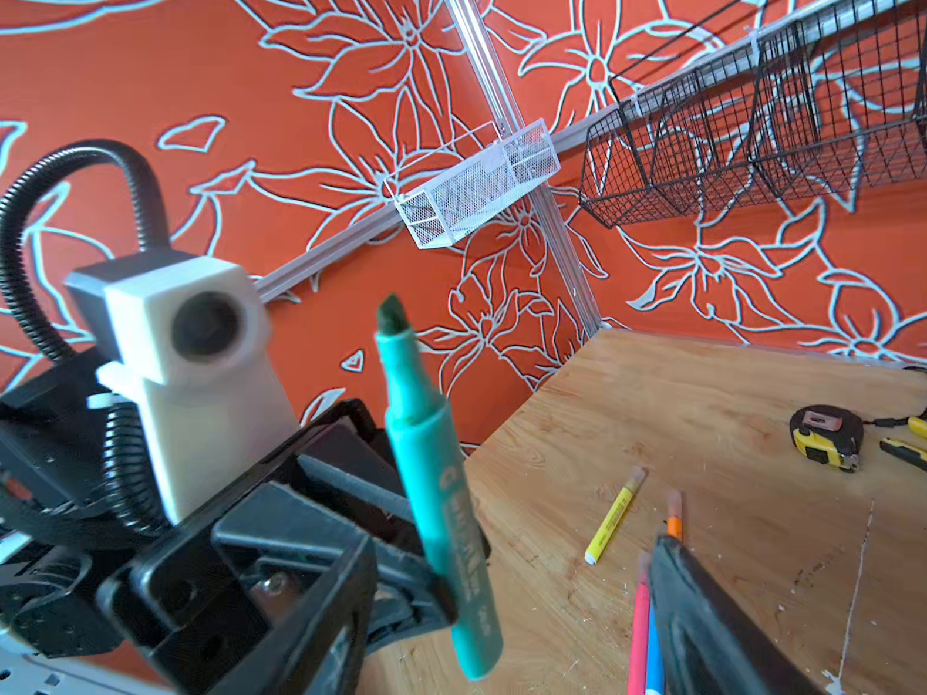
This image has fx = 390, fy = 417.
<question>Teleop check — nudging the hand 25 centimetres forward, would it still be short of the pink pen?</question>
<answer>no</answer>
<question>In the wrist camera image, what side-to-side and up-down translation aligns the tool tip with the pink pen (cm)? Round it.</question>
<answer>right 12; down 32</answer>
